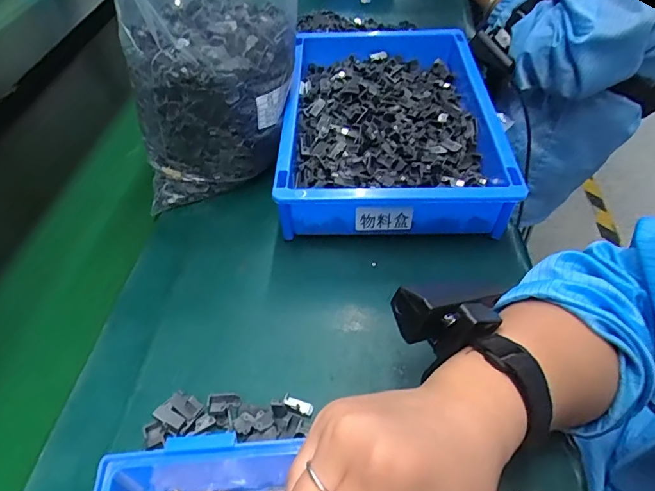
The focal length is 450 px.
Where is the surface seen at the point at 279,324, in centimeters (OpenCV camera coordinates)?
(-4.0, 6.5, 37.1)

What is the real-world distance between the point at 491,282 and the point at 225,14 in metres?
0.36

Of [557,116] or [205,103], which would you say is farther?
[557,116]

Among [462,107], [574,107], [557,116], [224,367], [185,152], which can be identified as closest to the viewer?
[224,367]

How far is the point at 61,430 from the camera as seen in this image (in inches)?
12.20

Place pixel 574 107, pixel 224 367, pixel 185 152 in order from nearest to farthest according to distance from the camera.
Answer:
1. pixel 224 367
2. pixel 185 152
3. pixel 574 107

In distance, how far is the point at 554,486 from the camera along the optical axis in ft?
0.93

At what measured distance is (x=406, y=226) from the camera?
0.41m

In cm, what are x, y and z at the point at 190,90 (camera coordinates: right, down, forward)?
(-11.3, -12.7, 37.2)

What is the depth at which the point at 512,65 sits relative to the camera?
1.962ft

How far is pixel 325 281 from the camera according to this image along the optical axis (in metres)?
0.40

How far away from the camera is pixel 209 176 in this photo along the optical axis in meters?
0.45

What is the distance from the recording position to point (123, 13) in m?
0.38

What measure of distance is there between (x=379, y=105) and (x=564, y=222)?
1146 millimetres

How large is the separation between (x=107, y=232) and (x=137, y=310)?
5.19 inches

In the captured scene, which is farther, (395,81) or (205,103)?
(395,81)

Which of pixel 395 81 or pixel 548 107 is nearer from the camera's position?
pixel 395 81

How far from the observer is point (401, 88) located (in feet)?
1.73

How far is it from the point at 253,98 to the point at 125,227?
19.5 cm

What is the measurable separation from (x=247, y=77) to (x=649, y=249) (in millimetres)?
321

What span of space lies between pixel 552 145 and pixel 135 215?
25.44 inches

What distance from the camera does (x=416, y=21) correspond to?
2.649ft

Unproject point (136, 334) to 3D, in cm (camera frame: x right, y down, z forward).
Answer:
(-15.5, 7.3, 36.4)
